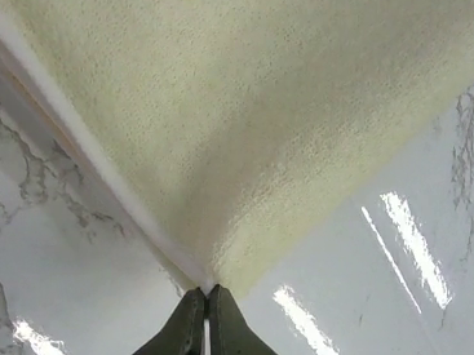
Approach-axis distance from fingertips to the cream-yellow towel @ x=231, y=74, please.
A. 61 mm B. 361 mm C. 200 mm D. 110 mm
A
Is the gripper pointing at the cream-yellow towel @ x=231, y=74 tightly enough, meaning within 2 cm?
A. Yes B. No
B
